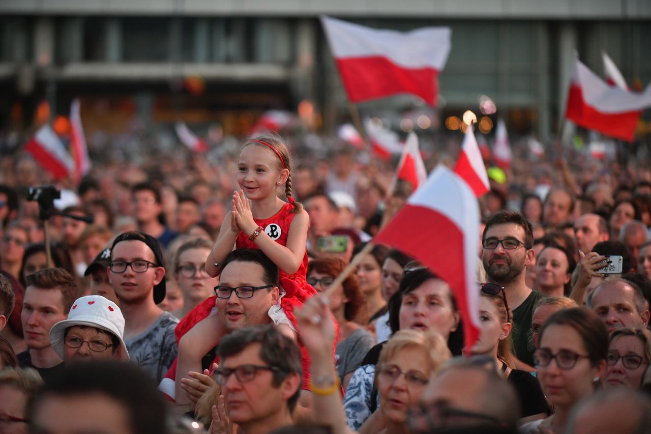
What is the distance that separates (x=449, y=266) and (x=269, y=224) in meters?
1.62

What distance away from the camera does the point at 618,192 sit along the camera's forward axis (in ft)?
37.1

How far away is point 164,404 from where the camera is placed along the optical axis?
273 cm

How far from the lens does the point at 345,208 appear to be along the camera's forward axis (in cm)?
1182

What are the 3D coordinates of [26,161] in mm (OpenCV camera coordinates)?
(-6183, -1147, 18328)

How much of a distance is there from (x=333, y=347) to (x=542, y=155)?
26.6 metres

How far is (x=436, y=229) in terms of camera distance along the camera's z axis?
13.2 feet

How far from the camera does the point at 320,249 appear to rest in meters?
8.02

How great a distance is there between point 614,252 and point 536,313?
199cm

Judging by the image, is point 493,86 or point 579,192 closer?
point 579,192

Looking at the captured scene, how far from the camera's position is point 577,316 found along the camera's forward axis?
4.03 meters

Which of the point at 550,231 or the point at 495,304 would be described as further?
the point at 550,231

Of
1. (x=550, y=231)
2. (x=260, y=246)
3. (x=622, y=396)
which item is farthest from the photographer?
(x=550, y=231)

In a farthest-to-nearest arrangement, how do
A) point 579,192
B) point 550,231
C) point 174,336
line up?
point 579,192 > point 550,231 > point 174,336

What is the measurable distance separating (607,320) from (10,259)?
595cm

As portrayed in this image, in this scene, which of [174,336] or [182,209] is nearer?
[174,336]

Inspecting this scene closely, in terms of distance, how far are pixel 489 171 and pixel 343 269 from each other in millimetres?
8903

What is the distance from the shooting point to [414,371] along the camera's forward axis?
400cm

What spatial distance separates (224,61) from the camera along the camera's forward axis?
175 feet

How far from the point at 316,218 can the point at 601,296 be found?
4780mm

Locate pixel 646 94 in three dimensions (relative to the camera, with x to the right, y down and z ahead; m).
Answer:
(4.30, -1.64, 11.86)

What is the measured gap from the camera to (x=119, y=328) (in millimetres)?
5254

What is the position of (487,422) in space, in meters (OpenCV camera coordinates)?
(0.57, 0.72, 3.10)
